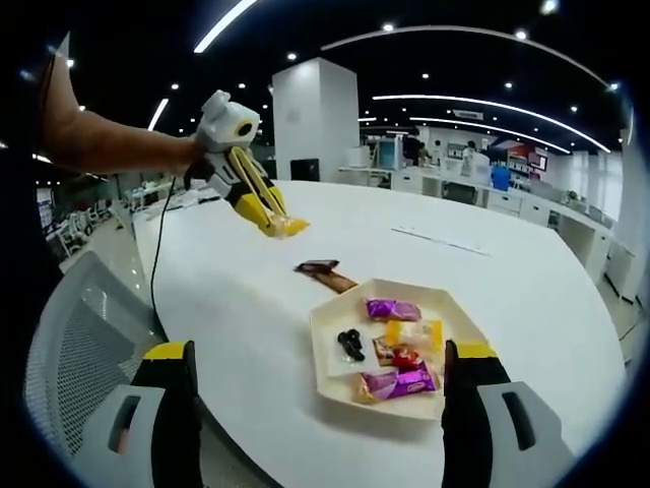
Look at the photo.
How far back from the spot at (156, 295) is the spot at (352, 79) along the optical axis? Give it in inches. Round it.
94 inches
Can you measure the spot at (444, 322) to the spot at (352, 79)? Give it in inches. Round it.
150 inches
camera distance: the spot at (410, 320) less than the spot at (285, 243)?
Yes
Give me the range from the camera to the spot at (425, 119). Give it in inches. Round it.
185 inches
